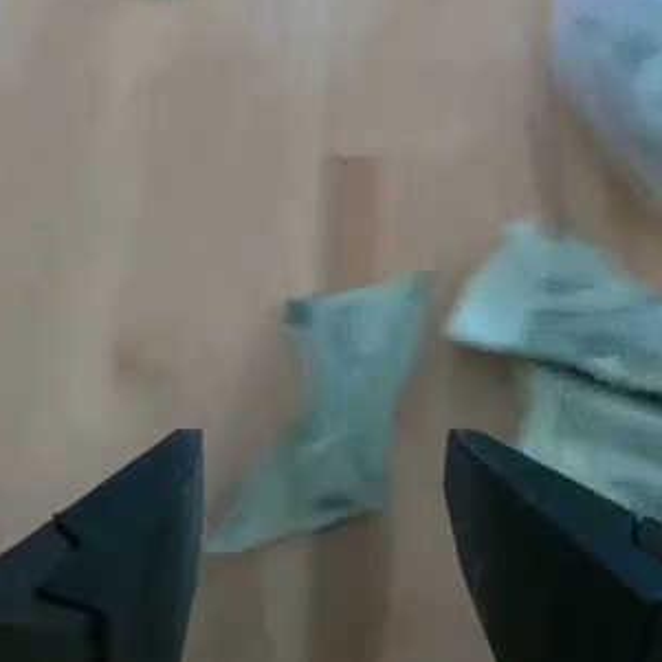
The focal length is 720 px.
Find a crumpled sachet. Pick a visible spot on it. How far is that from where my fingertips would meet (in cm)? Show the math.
Where the fingertips would meet: pixel (340, 470), depth ≈ 10.9 cm
Crumpled sachet: pixel (333, 418), depth ≈ 11.2 cm
Forward = object depth − fingertip depth = 11.2 − 10.9 = 0.3 cm
Right of the fingertips ≈ -0.1 cm
Down from the fingertips ≈ -0.7 cm
Distance = √(forward² + right² + down²) = √(0.3² + (-0.1)² + (-0.7)²) = 0.8 cm
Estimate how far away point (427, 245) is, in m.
0.137
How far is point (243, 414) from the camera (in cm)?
12.6
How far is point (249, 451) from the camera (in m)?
0.123
